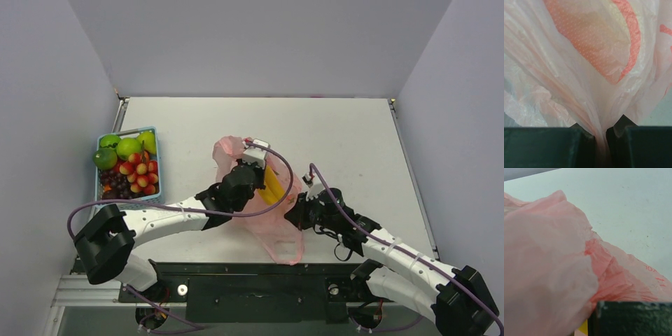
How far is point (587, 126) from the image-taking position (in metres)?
0.083

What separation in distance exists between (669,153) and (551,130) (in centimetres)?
2.5

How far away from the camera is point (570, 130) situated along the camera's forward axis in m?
0.040

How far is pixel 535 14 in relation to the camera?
27.8 cm

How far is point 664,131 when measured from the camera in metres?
0.031

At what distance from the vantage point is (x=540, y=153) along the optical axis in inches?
1.23

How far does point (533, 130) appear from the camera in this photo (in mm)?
36

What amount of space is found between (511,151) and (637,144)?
2.7 cm

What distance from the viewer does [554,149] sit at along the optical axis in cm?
3.2

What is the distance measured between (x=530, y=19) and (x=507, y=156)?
0.290 metres

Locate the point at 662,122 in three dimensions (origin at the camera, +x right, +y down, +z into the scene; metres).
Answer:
(0.099, 0.052, 0.190)

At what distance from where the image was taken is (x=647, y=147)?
0.030 metres

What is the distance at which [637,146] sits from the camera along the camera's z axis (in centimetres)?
3.5

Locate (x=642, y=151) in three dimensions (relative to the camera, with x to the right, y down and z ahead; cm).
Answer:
(1.2, 1.5, 3.2)

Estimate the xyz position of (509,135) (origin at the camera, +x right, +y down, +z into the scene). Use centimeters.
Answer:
(-1.7, 1.1, 3.5)
